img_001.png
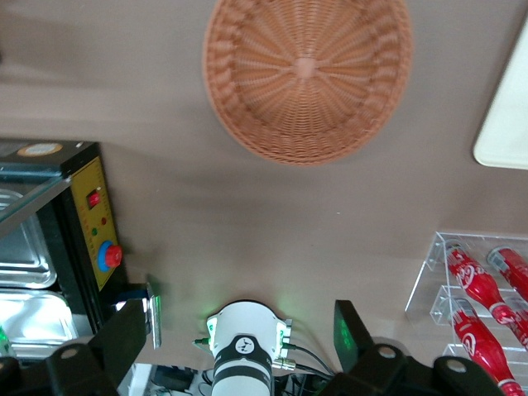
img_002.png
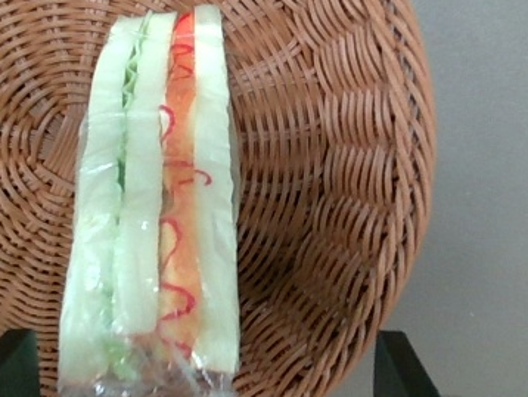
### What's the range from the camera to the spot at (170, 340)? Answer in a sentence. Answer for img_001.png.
The distance from the camera to the spot at (170, 340) is 80.3 centimeters.

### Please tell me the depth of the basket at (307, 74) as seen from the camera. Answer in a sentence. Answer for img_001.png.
From the lens, the basket at (307, 74) is about 49.8 centimeters away.

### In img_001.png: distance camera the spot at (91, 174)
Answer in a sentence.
The distance between the camera and the spot at (91, 174) comes out to 53.9 centimeters.

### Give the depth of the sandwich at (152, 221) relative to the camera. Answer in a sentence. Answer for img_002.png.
In camera coordinates, the sandwich at (152, 221) has a depth of 17.4 centimeters.

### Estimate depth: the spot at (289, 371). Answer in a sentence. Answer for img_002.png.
The estimated depth of the spot at (289, 371) from the camera is 25.1 centimeters.

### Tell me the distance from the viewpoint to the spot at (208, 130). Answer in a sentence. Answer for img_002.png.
The distance from the camera to the spot at (208, 130) is 19.5 centimeters.

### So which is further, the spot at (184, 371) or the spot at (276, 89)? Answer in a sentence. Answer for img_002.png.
Ranking the spot at (184, 371) and the spot at (276, 89) by depth, the farther comes out as the spot at (276, 89).

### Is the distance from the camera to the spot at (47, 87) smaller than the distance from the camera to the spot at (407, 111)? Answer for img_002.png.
No

